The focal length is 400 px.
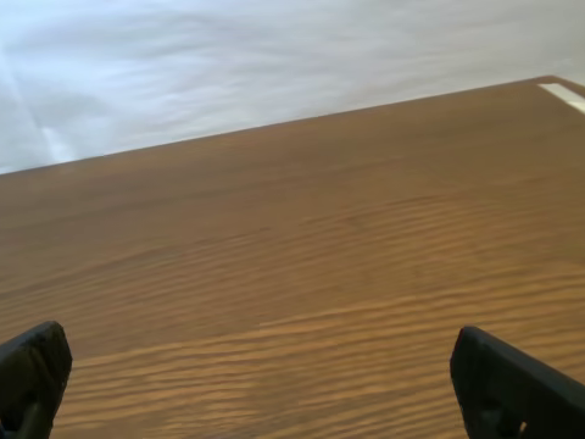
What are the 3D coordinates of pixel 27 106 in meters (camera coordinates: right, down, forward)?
(-0.372, -0.159, 0.528)

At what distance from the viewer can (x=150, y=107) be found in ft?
1.860

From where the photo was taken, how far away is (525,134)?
0.521m

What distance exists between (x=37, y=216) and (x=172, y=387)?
32.7 cm

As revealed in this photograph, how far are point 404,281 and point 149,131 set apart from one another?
437 millimetres

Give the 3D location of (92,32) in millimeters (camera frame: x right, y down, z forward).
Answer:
(-261, -244, 498)

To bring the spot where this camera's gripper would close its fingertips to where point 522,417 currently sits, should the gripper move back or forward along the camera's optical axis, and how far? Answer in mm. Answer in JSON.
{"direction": "back", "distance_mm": 23}

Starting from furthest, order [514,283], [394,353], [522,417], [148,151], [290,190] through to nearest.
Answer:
[148,151] > [290,190] > [514,283] > [394,353] > [522,417]

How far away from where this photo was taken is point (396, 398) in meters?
0.250

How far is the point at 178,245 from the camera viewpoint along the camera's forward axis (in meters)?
0.393

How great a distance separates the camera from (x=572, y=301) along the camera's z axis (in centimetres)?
30.3

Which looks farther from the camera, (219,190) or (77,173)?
(77,173)

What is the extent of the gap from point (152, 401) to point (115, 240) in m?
0.204

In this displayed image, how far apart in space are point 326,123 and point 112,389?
466mm

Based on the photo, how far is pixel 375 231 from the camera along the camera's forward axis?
0.387 metres

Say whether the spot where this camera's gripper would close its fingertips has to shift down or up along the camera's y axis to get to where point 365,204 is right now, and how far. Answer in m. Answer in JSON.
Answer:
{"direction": "up", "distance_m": 0.047}

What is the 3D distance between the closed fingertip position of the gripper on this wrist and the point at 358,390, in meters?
0.182

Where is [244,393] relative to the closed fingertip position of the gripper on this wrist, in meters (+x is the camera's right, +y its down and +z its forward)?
(-0.023, 0.083, 0.160)

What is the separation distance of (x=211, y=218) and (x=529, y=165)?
1.162ft

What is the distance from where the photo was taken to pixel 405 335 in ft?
0.943

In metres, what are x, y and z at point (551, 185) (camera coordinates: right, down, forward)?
(0.261, -0.034, 0.427)

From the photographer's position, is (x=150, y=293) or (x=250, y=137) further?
(x=250, y=137)

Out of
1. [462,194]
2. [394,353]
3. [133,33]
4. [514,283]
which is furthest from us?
[133,33]

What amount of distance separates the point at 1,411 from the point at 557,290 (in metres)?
0.349

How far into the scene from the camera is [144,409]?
25.2 centimetres

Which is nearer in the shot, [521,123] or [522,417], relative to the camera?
[522,417]

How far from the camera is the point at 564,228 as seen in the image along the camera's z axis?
370mm
